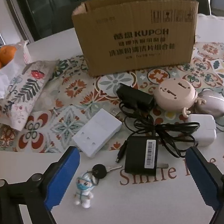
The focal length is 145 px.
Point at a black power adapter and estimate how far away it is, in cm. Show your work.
Position in the image: (142, 156)
Edges: (125, 153), (157, 156)
Apparent size = √((157 - 125)² + (156 - 153)²) = 32 px
Actual size ≈ 4.1 cm
Depth = focal length × actual size / apparent size = 145 × 4.1 / 32 = 18.6 cm
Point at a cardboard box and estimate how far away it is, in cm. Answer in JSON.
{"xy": [136, 35], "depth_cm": 24.0}
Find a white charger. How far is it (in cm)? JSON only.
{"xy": [203, 128], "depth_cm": 18.7}
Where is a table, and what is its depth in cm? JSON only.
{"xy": [157, 219], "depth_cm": 14.9}
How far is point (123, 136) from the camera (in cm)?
22.7
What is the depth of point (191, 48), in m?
0.268
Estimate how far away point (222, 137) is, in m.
0.202
